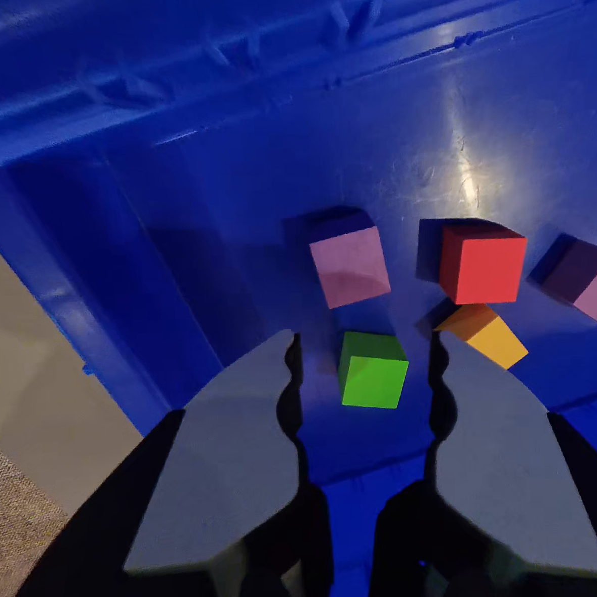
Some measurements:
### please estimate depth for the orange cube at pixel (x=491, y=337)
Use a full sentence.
From the lens, the orange cube at pixel (x=491, y=337) is about 0.158 m away.

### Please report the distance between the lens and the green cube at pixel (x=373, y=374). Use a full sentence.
The camera sees the green cube at pixel (x=373, y=374) at a depth of 0.166 m.

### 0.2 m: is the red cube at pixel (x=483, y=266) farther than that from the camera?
no

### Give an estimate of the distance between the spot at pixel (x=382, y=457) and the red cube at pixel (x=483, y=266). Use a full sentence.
A string stretched from the spot at pixel (x=382, y=457) to the red cube at pixel (x=483, y=266) would measure 0.123 m.

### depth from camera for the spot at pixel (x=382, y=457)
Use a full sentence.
The distance from the camera to the spot at pixel (x=382, y=457) is 0.214 m.

